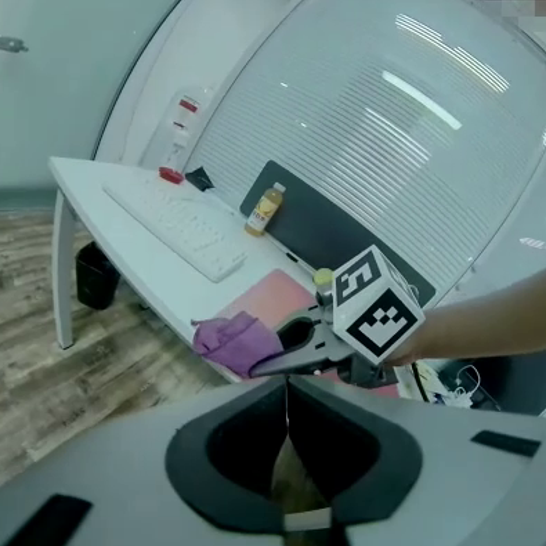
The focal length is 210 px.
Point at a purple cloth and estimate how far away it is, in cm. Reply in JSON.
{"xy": [239, 340], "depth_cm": 22.3}
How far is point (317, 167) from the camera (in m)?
0.718
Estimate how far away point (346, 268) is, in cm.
22.5
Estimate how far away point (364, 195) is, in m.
0.697
